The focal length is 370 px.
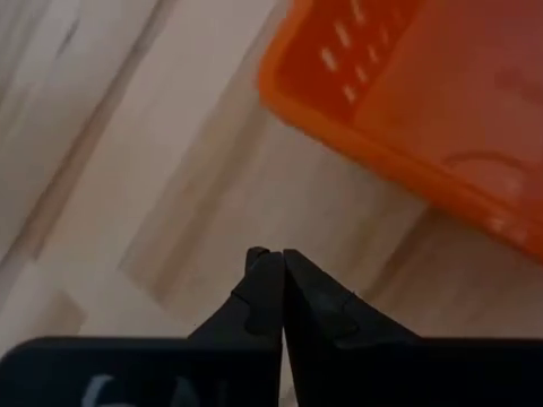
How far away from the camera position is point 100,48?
0.565ft

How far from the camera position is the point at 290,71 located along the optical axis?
97 millimetres

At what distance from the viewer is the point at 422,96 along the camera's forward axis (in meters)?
0.134

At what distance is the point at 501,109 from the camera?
0.418ft

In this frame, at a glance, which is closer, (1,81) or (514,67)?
(514,67)

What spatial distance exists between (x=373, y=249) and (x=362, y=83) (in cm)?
6.0

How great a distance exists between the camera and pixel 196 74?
159mm

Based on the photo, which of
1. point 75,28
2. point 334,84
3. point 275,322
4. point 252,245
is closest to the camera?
point 275,322

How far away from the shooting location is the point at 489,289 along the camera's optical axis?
0.127 m

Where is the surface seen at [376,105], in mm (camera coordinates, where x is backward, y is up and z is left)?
(-138, 36, -38)

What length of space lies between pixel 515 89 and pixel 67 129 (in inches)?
7.43

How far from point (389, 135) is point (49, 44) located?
6.75 inches

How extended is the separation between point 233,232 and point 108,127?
80 mm

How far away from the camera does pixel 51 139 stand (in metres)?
0.177

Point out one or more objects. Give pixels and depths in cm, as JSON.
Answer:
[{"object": "orange basket", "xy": [454, 102], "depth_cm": 13.1}]

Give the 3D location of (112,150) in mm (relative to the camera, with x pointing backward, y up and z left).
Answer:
(-168, 25, 75)

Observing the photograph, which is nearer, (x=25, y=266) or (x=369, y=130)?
(x=369, y=130)

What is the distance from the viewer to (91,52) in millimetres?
173
